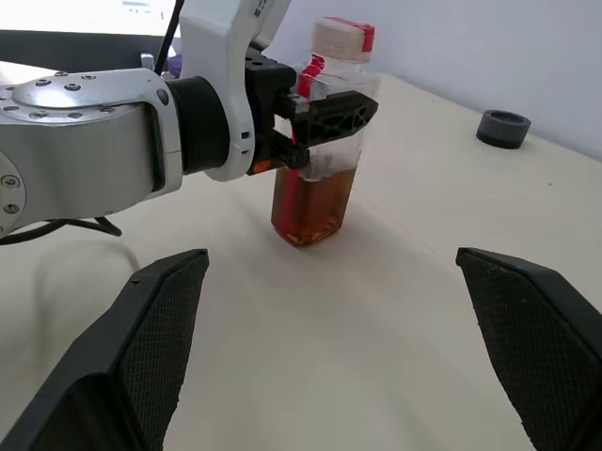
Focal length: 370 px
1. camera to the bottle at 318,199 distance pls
0.278 m
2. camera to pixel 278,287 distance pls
0.259 m
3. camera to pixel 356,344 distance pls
0.225 m
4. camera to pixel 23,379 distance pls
0.191 m
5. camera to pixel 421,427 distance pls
0.185 m
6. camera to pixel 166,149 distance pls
0.161 m
